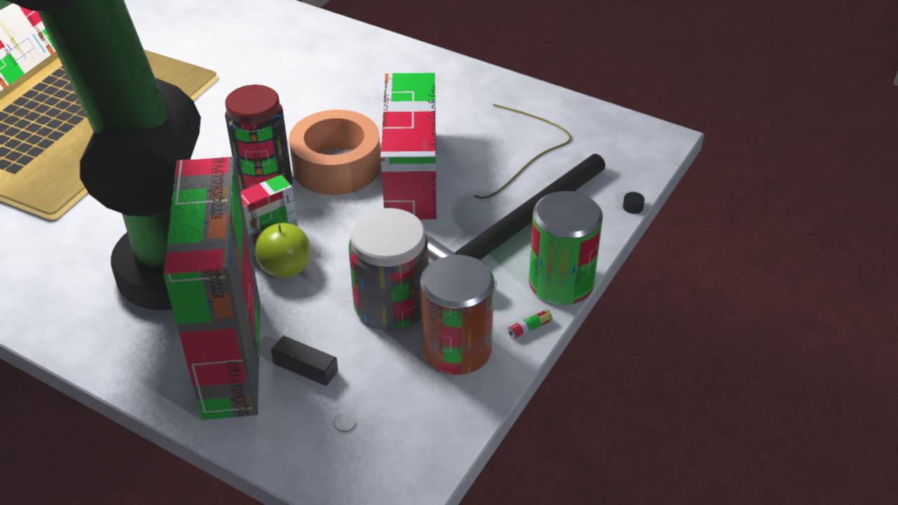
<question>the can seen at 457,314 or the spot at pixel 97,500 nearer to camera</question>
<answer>Looks like the can seen at 457,314.</answer>
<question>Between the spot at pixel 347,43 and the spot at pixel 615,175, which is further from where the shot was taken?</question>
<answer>The spot at pixel 347,43 is farther.</answer>
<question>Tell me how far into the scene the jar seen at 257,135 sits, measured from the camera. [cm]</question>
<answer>Maybe 124 cm.</answer>
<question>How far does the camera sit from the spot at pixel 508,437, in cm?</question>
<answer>Around 209 cm.</answer>
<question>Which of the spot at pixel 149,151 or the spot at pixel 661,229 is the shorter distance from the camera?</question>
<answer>Pretty sure it's the spot at pixel 149,151.</answer>
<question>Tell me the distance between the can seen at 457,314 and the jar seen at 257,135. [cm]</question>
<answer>About 36 cm, straight-line.</answer>
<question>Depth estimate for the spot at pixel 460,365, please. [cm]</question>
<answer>Around 109 cm.</answer>
